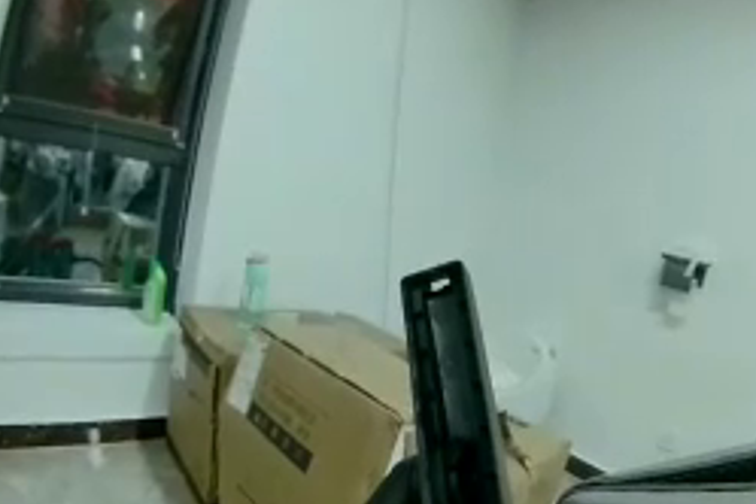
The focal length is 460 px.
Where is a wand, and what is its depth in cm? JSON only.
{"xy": [447, 390], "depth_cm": 26.0}
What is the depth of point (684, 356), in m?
1.719
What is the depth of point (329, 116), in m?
1.724
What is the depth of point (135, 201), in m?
1.640
